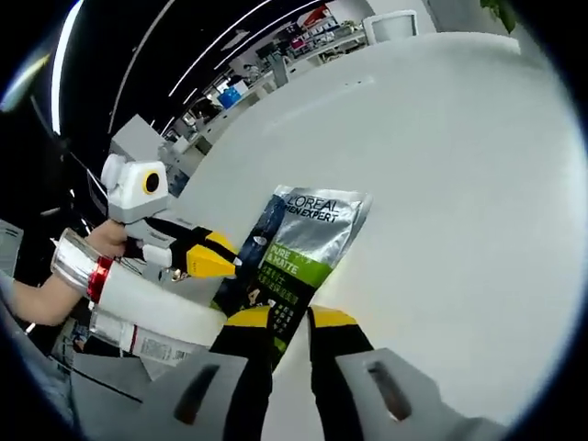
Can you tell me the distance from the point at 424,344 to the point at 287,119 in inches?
17.03

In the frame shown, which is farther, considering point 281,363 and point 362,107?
point 362,107

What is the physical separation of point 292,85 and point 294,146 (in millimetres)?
573

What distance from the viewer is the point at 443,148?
12.3 cm

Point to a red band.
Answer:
(98,279)

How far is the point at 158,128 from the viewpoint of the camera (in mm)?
4059

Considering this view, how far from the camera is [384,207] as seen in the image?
0.133m

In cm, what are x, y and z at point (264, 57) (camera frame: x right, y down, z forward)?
(-73.1, -427.6, 370.3)

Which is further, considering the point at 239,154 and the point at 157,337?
the point at 239,154

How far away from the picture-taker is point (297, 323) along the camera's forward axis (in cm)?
11.9

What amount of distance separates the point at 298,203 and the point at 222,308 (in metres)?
0.130

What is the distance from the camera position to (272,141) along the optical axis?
0.352 m

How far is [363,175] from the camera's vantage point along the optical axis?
0.539 ft

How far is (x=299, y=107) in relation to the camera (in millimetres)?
396

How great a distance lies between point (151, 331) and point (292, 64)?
2.331 m

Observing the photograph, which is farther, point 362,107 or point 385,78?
point 385,78

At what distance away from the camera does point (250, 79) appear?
12.926ft

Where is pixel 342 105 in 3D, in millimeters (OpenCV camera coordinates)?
(85, -194, 278)
